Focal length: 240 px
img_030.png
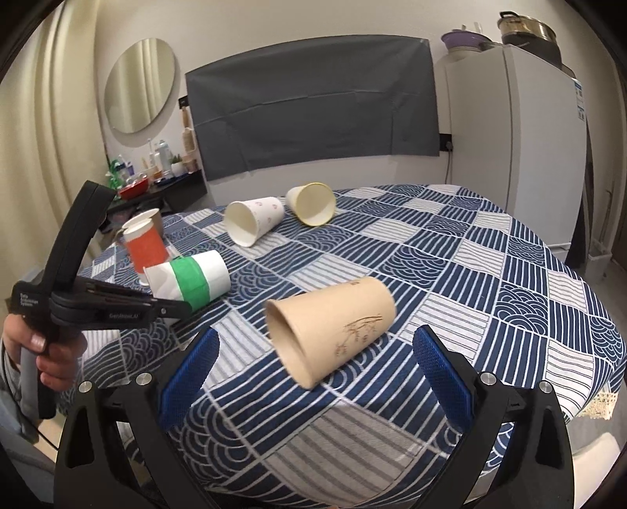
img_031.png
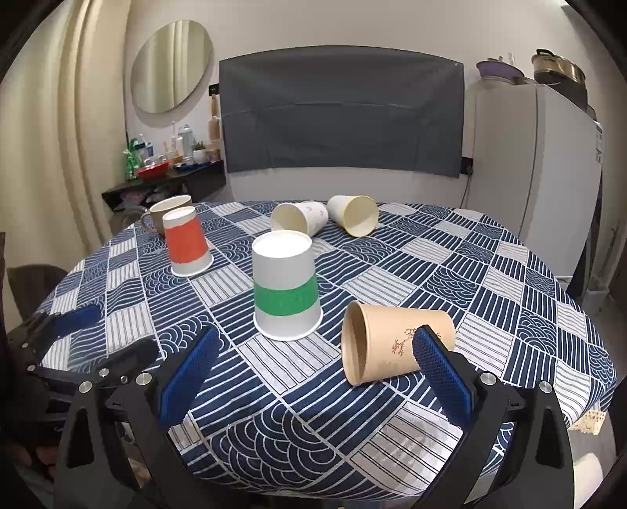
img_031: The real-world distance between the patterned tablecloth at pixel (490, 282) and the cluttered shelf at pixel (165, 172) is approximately 123.9 cm.
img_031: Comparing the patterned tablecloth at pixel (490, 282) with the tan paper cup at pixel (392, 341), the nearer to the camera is the tan paper cup.
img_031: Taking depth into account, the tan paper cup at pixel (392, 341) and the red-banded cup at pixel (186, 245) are 29.4 cm apart.
